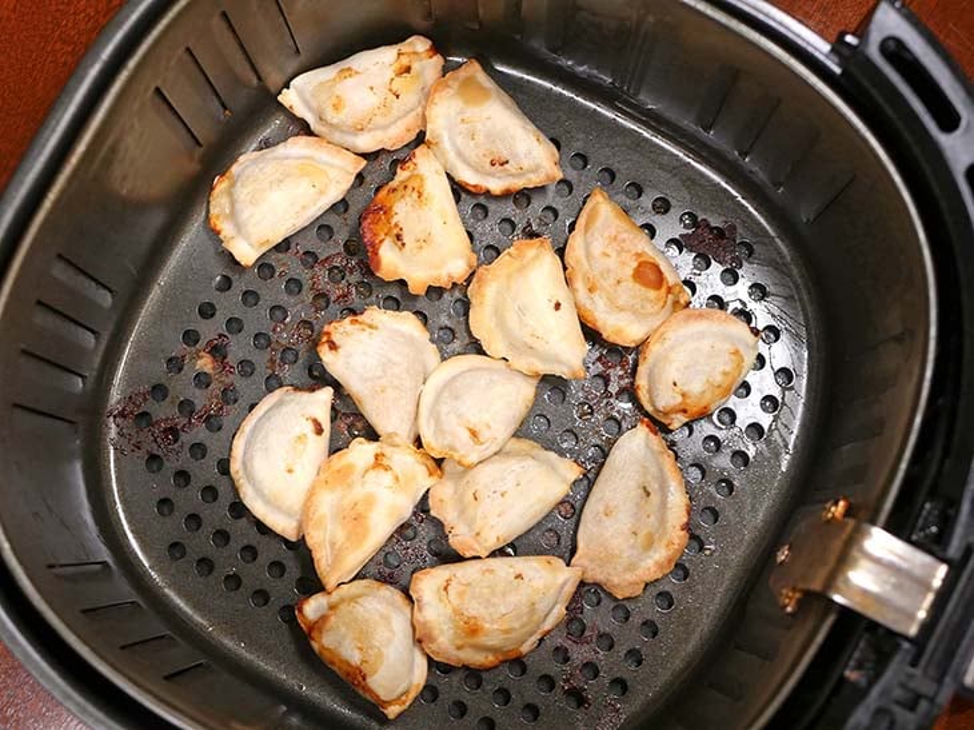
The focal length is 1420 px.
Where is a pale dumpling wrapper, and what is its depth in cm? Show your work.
Location: (634, 515)
Endpoints: (615, 595), (651, 423)
Size in the image = sqrt((651 - 615)**2 + (595 - 423)**2) = 176 px
Real size ~ 5.9 cm
Distance = focal length * real size / size in the image = 1420 * 5.9 / 176 = 47.6 cm
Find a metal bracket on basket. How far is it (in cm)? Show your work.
Location: (858, 570)
Endpoints: (781, 547), (935, 593)
Size in the image = sqrt((935 - 781)**2 + (593 - 547)**2) = 161 px
Real size ~ 4.5 cm
Distance = focal length * real size / size in the image = 1420 * 4.5 / 161 = 39.7 cm
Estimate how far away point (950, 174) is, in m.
0.419
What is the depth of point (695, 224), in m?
0.497
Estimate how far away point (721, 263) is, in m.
0.495
